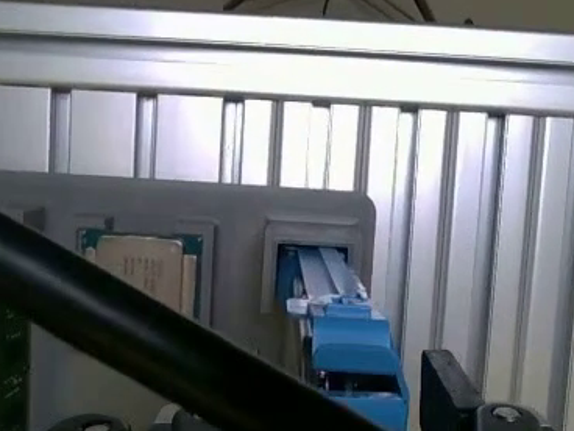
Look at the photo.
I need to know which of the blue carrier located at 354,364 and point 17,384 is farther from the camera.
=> Point 17,384
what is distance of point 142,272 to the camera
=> About 26.2 cm
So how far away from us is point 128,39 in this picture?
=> About 27.7 cm
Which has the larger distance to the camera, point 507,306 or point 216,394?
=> Point 507,306
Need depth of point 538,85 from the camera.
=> About 27.7 cm
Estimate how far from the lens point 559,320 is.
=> About 28.5 cm
